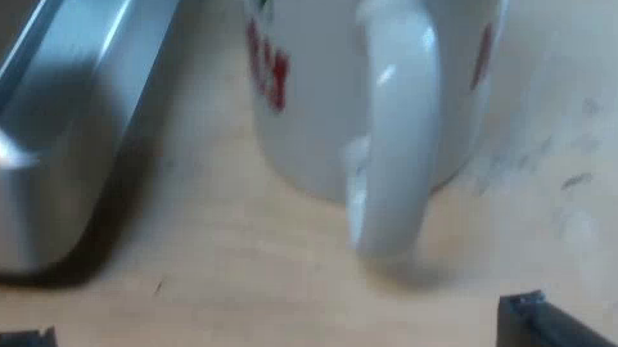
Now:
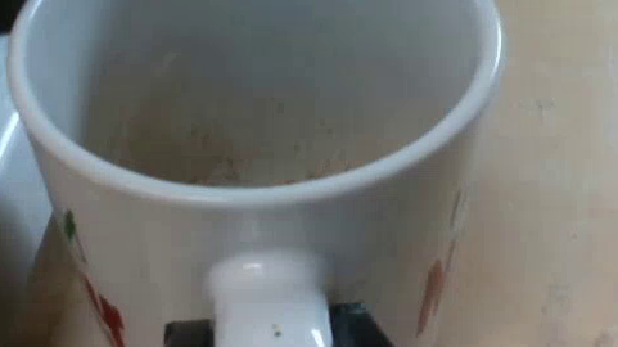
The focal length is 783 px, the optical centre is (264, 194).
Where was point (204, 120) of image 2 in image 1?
out of view
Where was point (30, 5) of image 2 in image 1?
out of view
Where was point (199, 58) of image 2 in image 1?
out of view
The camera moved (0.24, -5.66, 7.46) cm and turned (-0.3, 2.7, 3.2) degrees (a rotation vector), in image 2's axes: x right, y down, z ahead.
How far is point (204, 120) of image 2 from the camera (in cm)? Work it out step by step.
Match in image 1: out of view, so can't triangulate
Depth by eye ≈ 18.1 cm
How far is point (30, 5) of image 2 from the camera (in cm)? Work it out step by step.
Match in image 1: out of view, so can't triangulate
Depth by eye ≈ 13.5 cm
